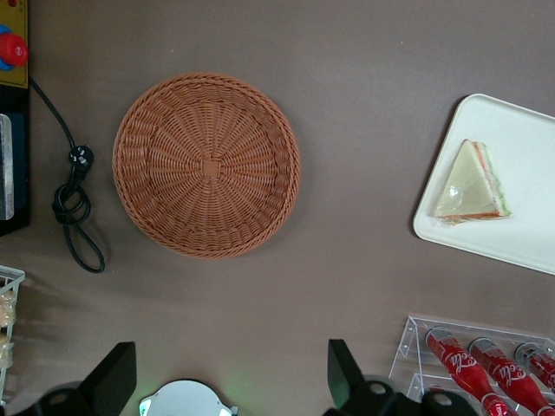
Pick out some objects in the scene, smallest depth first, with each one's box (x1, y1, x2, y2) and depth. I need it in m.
- round brown wicker basket: [114, 73, 300, 258], 0.573 m
- white rectangular tray: [414, 94, 555, 274], 0.583 m
- red soda bottle: [426, 327, 512, 416], 0.587 m
- plastic wrapped food: [434, 140, 512, 224], 0.597 m
- white plastic basket: [0, 266, 25, 401], 0.605 m
- red soda bottle: [469, 338, 555, 416], 0.607 m
- clear plastic bin: [389, 316, 555, 416], 0.689 m

